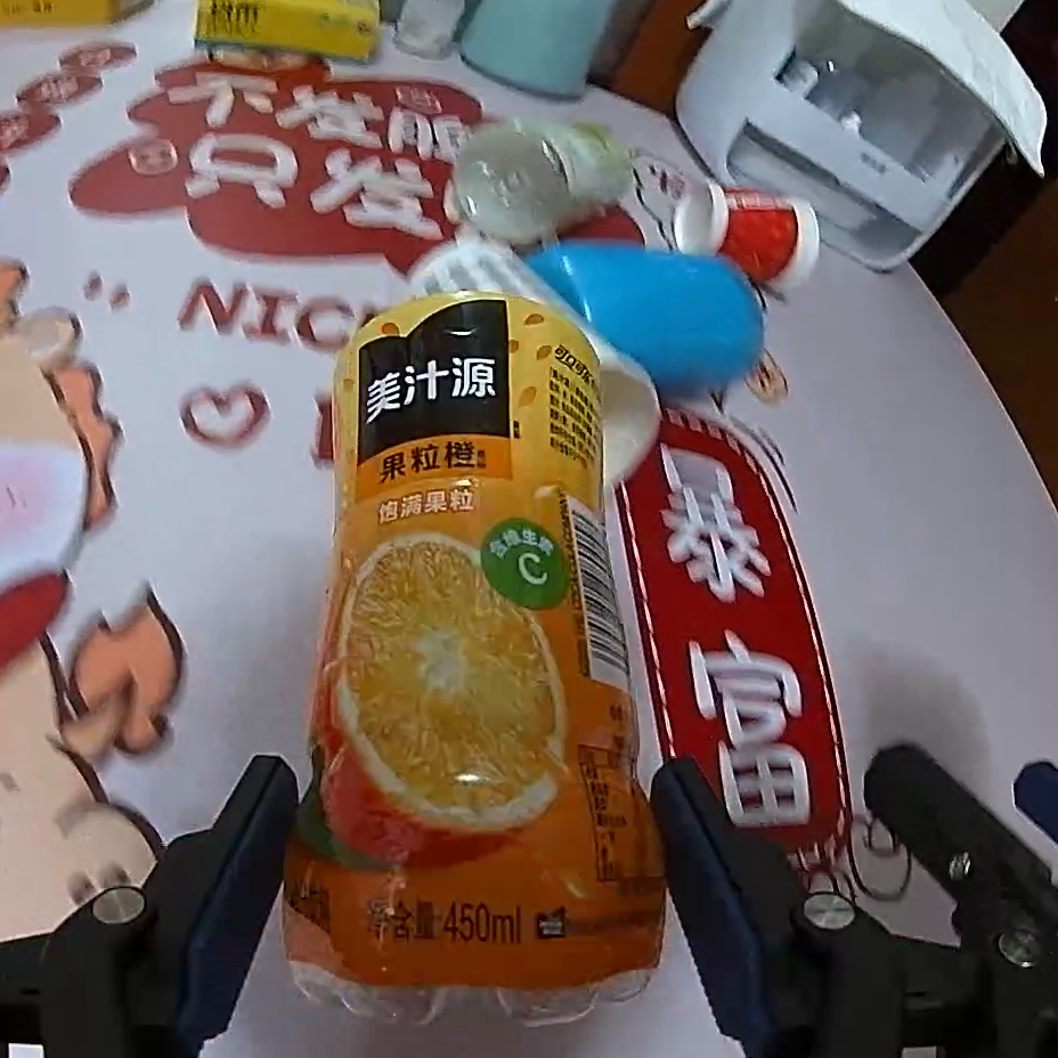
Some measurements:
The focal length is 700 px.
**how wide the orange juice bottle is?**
A gripper closing on the orange juice bottle needs an opening of about 0.048 m.

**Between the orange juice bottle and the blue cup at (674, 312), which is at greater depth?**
From the camera's viewpoint, the farther of the orange juice bottle and the blue cup at (674, 312) is the blue cup.

